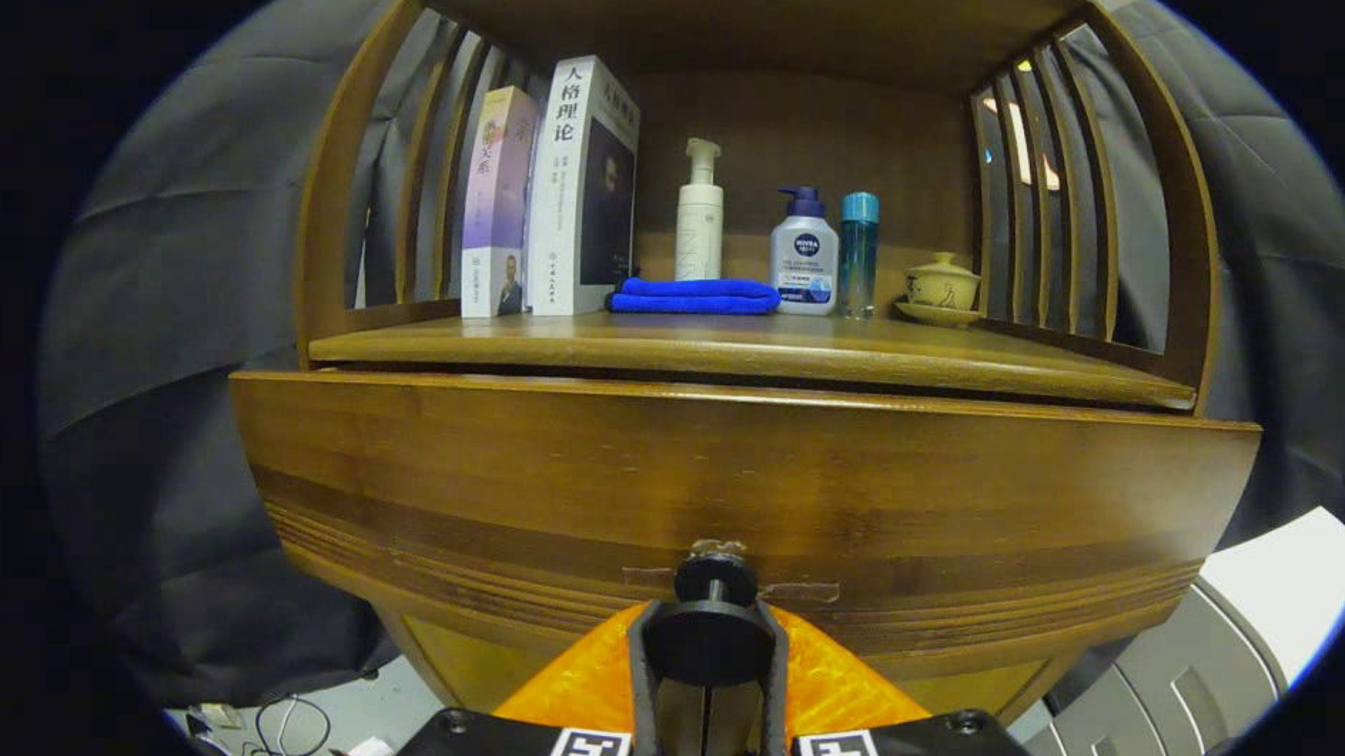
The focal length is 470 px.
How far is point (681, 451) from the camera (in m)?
0.17
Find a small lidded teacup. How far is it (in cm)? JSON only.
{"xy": [940, 287], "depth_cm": 40.5}
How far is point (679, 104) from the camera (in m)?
0.44
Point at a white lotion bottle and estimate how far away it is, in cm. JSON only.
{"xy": [806, 257], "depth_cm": 38.8}
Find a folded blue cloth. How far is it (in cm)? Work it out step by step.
Location: (695, 298)
Edges: (611, 295), (780, 297)
Size in the image = √((780 − 611)² + (297 − 295)²) = 169 px
Physical size ≈ 13.7 cm
Depth = focal length × physical size / size in the image = 470 × 13.7 / 169 = 38.1 cm
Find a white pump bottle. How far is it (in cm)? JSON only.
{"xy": [699, 214], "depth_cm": 38.9}
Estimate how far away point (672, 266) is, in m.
0.50
